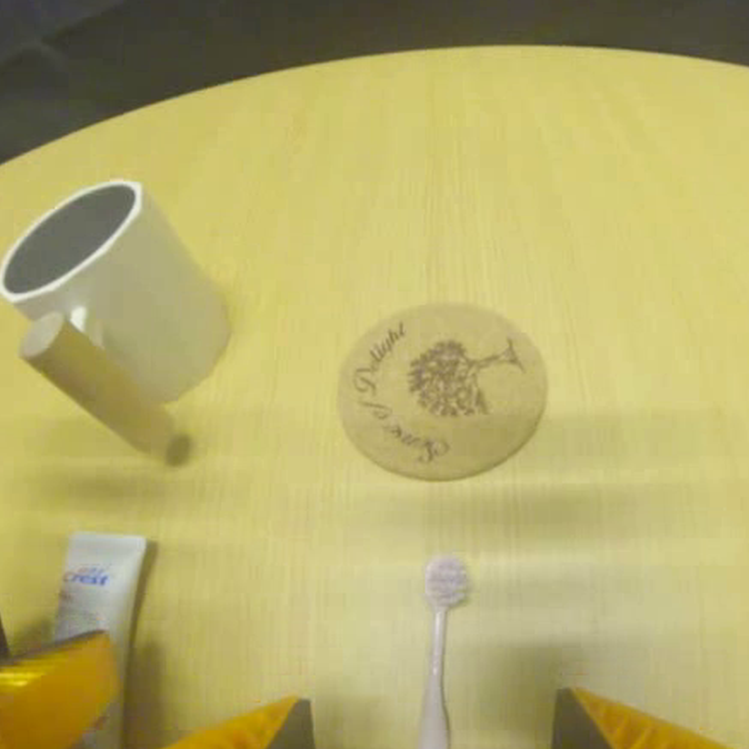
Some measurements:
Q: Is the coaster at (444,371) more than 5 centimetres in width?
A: Yes.
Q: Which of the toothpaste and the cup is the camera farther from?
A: The toothpaste.
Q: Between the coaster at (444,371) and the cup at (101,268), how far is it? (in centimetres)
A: Somewhere around 15.2 centimetres.
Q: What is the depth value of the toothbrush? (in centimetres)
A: Its depth is about 20.4 centimetres.
